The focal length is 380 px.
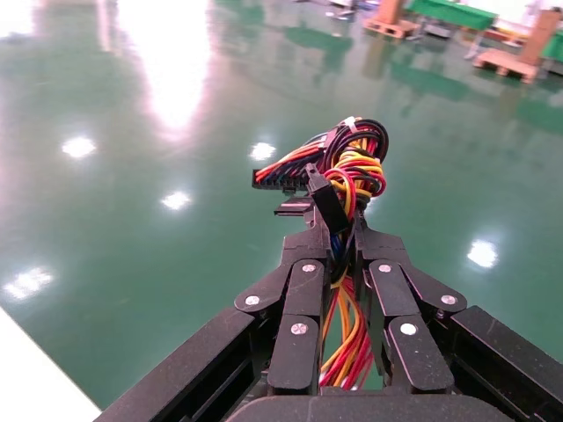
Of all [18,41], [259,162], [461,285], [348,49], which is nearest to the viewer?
[461,285]

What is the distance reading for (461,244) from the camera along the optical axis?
1.93 m

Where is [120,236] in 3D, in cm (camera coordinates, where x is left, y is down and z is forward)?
(67.6, 10.6, 167.1)

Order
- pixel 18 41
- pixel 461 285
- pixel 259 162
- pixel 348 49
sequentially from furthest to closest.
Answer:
pixel 348 49 > pixel 18 41 > pixel 259 162 > pixel 461 285

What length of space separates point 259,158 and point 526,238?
1606 millimetres

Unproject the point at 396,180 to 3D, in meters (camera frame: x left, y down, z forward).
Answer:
(-0.713, -0.189, 2.332)

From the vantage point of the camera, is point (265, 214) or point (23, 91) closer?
point (265, 214)

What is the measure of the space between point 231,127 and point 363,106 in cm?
122.4

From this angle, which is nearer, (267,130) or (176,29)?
(267,130)

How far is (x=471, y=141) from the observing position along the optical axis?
9.781 ft

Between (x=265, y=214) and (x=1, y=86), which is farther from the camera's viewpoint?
(x=1, y=86)

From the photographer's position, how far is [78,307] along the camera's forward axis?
1.38m

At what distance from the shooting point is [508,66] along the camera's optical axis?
15.266ft

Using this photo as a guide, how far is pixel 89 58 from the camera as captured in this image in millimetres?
3101

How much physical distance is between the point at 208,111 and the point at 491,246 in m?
2.00

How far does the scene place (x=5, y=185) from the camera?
1.83m

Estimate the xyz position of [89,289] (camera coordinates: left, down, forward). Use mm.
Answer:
(692, 285, 1439)

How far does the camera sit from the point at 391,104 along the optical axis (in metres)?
3.32

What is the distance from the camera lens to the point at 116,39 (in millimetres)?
3504

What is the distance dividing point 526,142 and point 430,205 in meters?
1.66

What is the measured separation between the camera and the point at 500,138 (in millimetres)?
3119

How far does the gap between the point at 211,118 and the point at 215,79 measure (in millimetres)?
674

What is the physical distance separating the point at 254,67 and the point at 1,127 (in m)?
2.03
